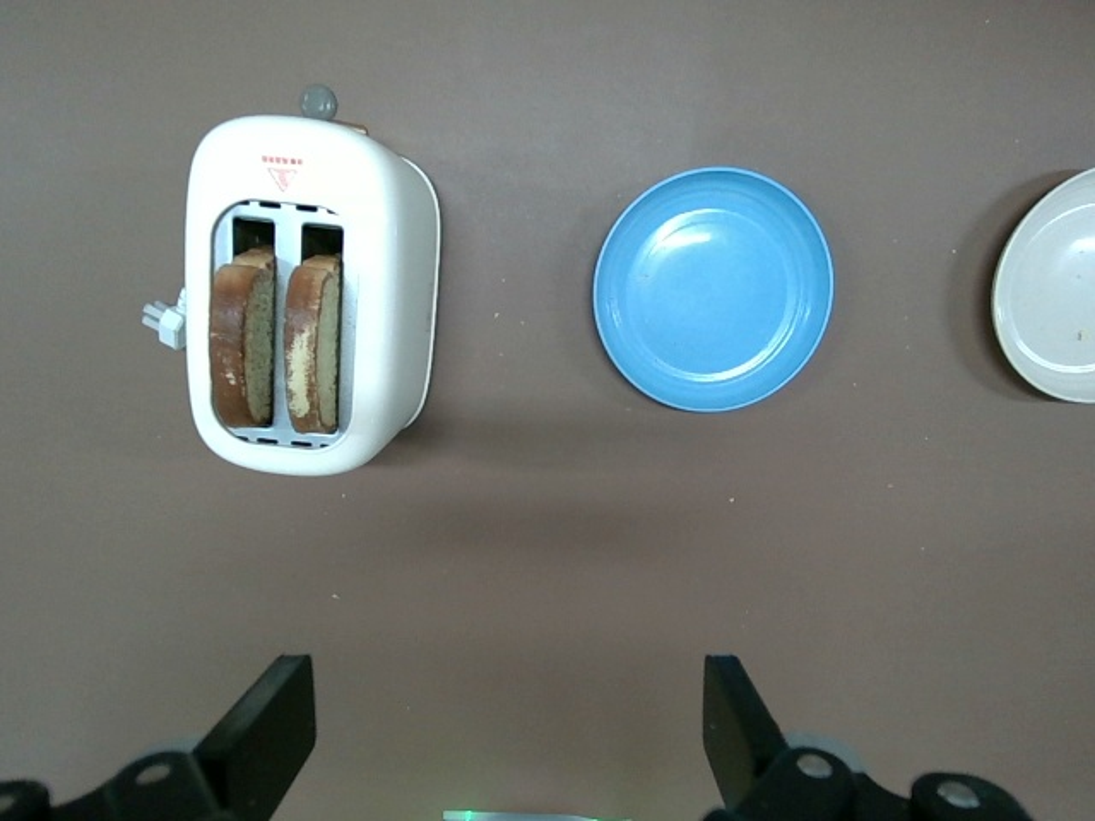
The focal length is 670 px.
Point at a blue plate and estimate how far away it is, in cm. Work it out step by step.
Position in the image: (712, 283)
Endpoints: (713, 168), (713, 411)
Apparent size = 411 - 168 = 243 px
Physical size ≈ 19.7 cm
Distance = focal length · physical size / apparent size = 670 · 19.7 / 243 = 54.3 cm
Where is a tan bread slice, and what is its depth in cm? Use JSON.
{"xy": [313, 300], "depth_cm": 36.4}
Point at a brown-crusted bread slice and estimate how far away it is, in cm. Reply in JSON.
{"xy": [242, 307], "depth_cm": 36.6}
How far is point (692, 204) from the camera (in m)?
0.54
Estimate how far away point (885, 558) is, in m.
0.62
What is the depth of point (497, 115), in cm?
53.2
